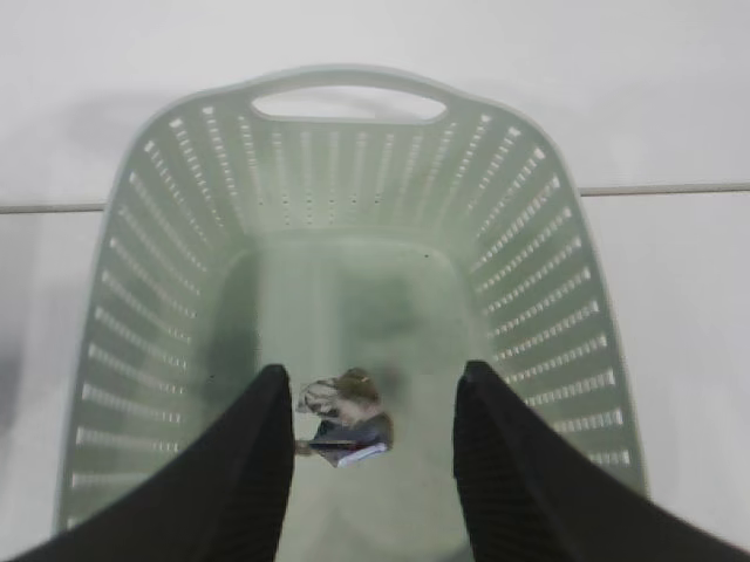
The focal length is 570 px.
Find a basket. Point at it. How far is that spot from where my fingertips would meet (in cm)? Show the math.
Where the fingertips would meet: at (371, 379), depth ≈ 12.1 cm
Basket: at (353, 176), depth ≈ 23.8 cm
Ahead = object depth − fingertip depth = 23.8 − 12.1 = 11.7 cm
Right of the fingertips ≈ -0.9 cm
Down from the fingertips ≈ -6.0 cm
Total distance = √(ahead² + right² + down²) = √(11.7² + (-0.9)² + (-6.0)²) = 13.2 cm
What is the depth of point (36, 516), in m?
0.220
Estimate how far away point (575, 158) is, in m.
0.303
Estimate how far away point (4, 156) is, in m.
0.272
